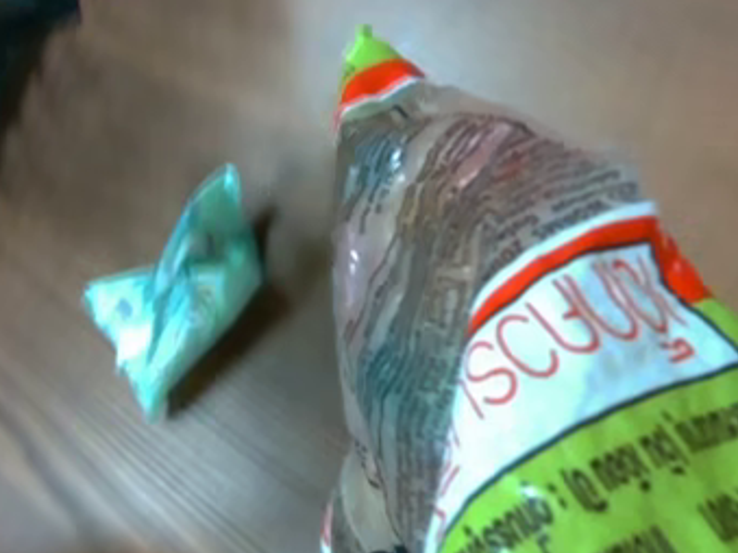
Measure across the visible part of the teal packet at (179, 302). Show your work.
Actual span ≈ 10.0 cm
Opposite edges: (115, 361), (253, 237)
Apparent span = √((253 − 115)² + (361 − 237)²) = 186 px
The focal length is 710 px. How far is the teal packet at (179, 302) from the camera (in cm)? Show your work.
Distance from the camera = focal length × actual span / apparent span = 710 × 10.0 / 186 = 38.2 cm
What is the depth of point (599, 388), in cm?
6.6
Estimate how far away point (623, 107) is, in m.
0.310
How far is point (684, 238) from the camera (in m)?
0.294
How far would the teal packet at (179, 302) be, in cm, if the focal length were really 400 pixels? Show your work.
Distance from the camera = focal length × actual span / apparent span = 400 × 10.0 / 186 = 21.5 cm
